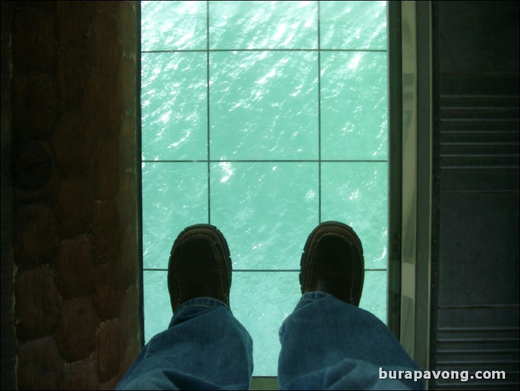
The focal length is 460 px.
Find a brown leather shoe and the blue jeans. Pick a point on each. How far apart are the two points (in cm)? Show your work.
Brown leather shoe: at (199, 265), depth: about 76.8 cm
Blue jeans: at (303, 354), depth: about 60.4 cm
Difference in the image plane: about 18.4 cm
Depth difference = 76.8 - 60.4 = 16.4 cm
Straight-line distance = sqrt(difference in the image plane^2 + depth difference^2) = sqrt(18.4^2 + 16.4^2) = 24.6 cm
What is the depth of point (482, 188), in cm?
69.8
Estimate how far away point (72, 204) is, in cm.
71.6
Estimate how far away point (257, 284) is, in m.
0.831
